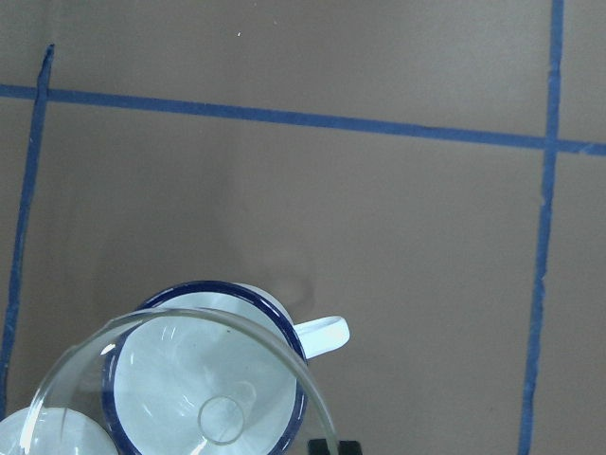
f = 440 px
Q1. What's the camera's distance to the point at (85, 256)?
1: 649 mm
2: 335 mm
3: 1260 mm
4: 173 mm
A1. 2

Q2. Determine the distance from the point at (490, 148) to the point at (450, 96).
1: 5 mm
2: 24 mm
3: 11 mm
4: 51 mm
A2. 4

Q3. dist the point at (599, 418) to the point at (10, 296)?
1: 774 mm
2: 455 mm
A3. 2

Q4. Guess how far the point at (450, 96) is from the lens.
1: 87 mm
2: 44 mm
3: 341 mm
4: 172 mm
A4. 3

